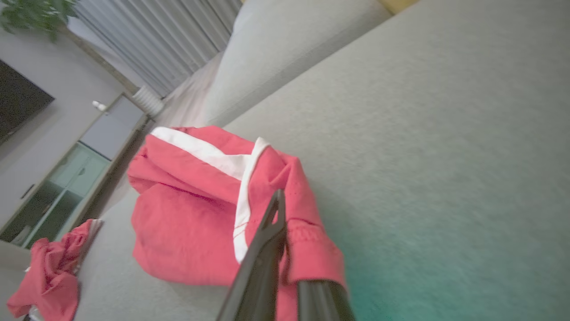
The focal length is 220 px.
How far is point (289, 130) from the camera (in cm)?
25.8
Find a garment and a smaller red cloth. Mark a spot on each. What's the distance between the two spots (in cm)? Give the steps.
Garment: pixel (206, 176), depth ≈ 16.7 cm
Smaller red cloth: pixel (48, 290), depth ≈ 30.5 cm
Difference in the image plane ≈ 33.7 cm
Depth difference = 30.5 − 16.7 = 13.8 cm
Distance = √(difference in the image plane² + depth difference²) = √(33.7² + 13.8²) = 36.4 cm
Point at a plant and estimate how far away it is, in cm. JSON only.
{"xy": [46, 20], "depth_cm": 220.9}
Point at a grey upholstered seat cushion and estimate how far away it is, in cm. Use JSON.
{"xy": [422, 121], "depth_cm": 16.8}
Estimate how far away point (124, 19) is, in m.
2.905
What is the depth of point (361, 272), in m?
0.135
